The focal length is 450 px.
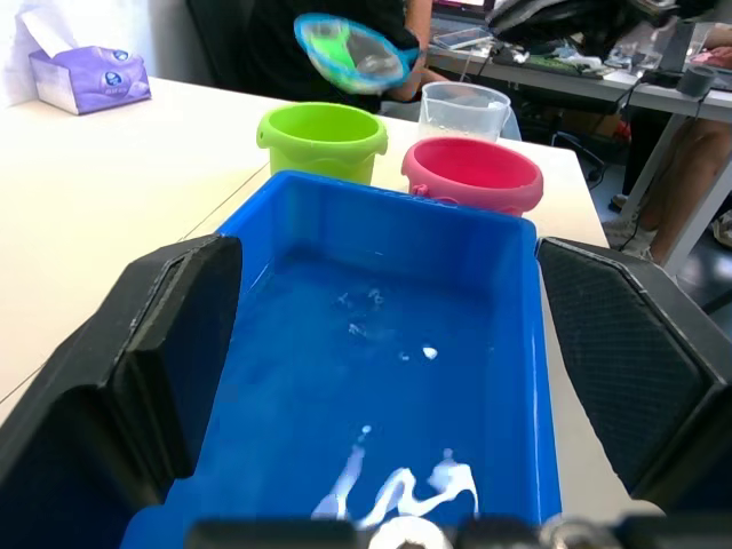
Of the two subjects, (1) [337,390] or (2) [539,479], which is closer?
(2) [539,479]

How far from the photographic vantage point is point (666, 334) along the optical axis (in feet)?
0.198

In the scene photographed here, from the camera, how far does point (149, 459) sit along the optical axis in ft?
0.207

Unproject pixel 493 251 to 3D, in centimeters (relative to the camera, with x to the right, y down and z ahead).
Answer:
(9.0, -1.7, 32.0)

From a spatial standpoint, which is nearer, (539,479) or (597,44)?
(539,479)

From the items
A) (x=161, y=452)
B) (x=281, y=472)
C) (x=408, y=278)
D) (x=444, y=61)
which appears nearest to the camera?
(x=161, y=452)

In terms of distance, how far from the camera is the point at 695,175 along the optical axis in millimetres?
1232

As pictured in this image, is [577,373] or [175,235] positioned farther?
[175,235]

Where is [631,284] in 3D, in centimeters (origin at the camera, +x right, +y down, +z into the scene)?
(4.1, 0.1, 6.8)

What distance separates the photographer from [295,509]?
20.6 centimetres

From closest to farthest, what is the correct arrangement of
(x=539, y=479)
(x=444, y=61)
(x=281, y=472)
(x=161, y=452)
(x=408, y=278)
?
(x=161, y=452), (x=539, y=479), (x=281, y=472), (x=408, y=278), (x=444, y=61)

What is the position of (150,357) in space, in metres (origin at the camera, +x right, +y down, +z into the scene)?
(-0.028, 0.011, 0.057)

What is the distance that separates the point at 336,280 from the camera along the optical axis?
1.134 feet

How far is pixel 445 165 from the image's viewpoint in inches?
16.53

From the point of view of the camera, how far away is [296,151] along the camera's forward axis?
361 millimetres

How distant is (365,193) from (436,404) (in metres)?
0.155

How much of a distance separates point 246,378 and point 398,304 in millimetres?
121

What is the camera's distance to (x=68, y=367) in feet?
0.182

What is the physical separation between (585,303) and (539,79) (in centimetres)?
120.0

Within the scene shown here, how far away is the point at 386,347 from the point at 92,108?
1.976 ft

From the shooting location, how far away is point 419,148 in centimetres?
38.3

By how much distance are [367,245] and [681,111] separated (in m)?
1.051

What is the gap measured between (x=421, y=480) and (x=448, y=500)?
1.6 centimetres
